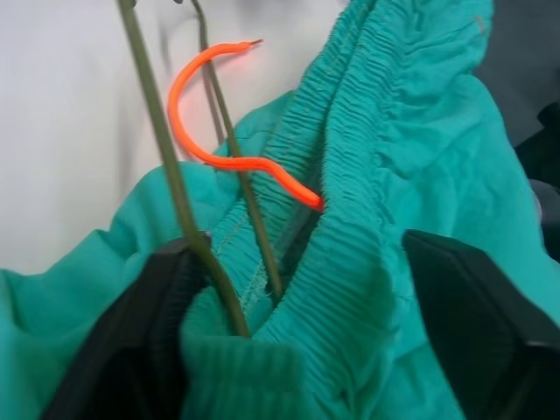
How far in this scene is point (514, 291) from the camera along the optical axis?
0.066 m

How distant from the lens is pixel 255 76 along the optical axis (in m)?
0.195

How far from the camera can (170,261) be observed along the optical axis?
0.248ft

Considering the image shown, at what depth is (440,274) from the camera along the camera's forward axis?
3.12 inches

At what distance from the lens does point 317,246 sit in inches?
3.85

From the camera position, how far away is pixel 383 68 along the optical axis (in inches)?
5.66

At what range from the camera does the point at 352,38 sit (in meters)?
0.145

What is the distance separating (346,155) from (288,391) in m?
0.080

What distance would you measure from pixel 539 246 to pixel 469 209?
0.032m

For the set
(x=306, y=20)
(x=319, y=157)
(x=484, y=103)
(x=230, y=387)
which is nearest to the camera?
(x=230, y=387)

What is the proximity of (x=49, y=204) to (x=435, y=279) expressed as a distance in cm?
14.0

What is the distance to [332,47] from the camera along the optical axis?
0.472 feet

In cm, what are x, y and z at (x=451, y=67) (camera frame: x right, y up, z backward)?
(7.9, 6.6, -15.8)

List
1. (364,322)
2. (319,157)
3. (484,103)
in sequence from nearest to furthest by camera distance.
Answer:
(364,322)
(319,157)
(484,103)

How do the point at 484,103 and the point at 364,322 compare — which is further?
the point at 484,103

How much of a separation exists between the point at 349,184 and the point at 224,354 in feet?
0.218

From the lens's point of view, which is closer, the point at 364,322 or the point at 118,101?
the point at 364,322

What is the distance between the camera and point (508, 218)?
0.148m

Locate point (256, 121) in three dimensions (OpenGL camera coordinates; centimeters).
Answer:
(-1.1, 4.4, -16.8)

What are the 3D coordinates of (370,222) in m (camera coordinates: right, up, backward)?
(0.026, -0.003, -0.101)

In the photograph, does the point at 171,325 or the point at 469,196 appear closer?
the point at 171,325

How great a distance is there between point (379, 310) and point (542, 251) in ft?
0.336

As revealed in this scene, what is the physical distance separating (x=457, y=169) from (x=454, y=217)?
0.071ft
